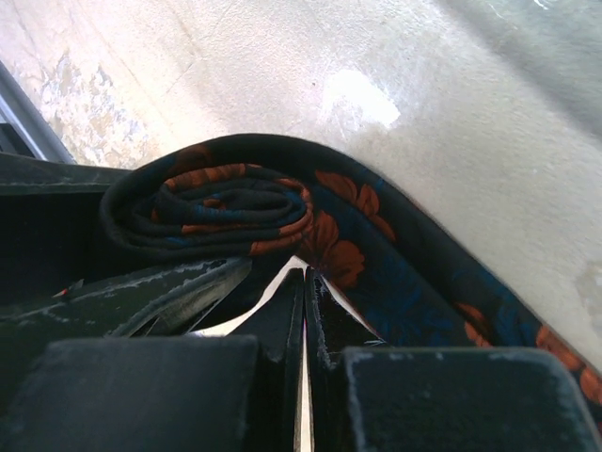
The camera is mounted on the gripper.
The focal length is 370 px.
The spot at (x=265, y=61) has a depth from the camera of 153 millimeters.
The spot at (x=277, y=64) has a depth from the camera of 150 millimeters.
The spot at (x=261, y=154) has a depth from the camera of 114 millimeters.
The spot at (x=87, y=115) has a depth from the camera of 245 millimeters.
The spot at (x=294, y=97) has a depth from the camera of 150 millimeters.
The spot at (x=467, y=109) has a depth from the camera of 115 millimeters.
